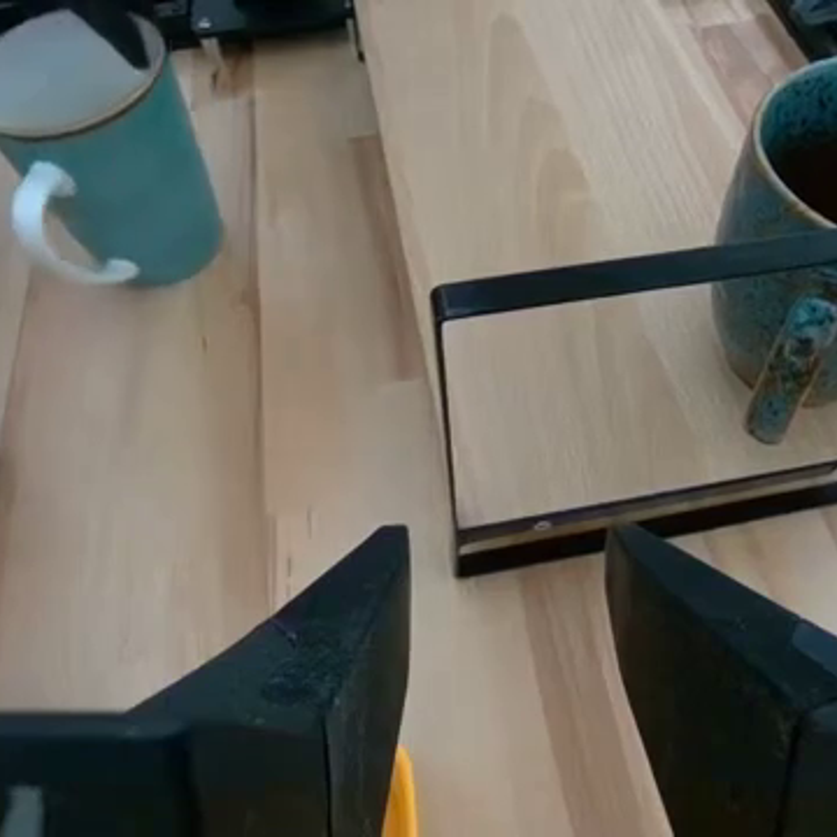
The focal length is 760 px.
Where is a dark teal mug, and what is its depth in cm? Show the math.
Location: (82, 115)
Edges: (25, 177), (190, 120)
Span in the image = sqrt((190 - 25)^2 + (177 - 120)^2) = 175 px
Actual span: about 8.4 cm
Depth = focal length * actual span / span in the image = 760 * 8.4 / 175 = 36.5 cm
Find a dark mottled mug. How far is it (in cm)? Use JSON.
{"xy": [831, 328], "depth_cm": 22.4}
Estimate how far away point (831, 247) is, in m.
0.19
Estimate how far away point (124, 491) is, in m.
0.37
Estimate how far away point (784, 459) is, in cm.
31.3
